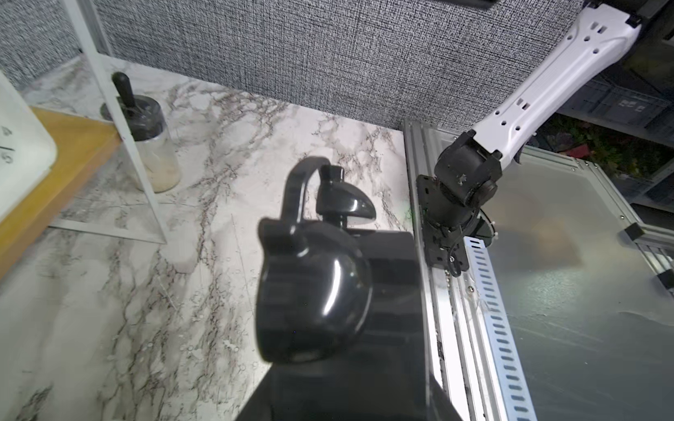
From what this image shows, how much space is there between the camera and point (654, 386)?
376 millimetres

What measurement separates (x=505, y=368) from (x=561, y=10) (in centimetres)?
63.5

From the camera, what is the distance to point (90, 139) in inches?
9.10

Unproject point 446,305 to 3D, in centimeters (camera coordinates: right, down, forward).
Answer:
(15.8, 12.8, 38.6)

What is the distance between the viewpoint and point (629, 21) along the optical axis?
30.5 cm

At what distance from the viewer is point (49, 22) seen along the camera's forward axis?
1.849 ft

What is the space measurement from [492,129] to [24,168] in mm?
454

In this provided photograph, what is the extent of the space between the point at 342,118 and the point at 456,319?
0.447m

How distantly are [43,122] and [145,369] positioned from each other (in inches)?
8.72

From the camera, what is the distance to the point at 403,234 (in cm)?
8.2

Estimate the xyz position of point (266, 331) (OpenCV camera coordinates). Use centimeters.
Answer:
(-1.7, 2.8, 6.6)

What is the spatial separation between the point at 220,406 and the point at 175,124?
1.404ft

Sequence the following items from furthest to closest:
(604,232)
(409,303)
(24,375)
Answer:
(604,232) → (24,375) → (409,303)

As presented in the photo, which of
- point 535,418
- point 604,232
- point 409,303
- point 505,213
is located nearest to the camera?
point 409,303

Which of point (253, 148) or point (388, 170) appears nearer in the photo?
point (253, 148)

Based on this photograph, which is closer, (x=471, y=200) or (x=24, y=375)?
(x=24, y=375)

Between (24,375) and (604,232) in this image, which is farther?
(604,232)

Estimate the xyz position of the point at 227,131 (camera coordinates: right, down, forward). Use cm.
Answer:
(-20.0, -13.6, 51.2)

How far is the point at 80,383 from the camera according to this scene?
0.829 ft

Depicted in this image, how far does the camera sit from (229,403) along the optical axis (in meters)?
0.267

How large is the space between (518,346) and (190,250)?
460 mm

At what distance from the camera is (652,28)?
306mm

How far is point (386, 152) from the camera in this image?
0.585 meters
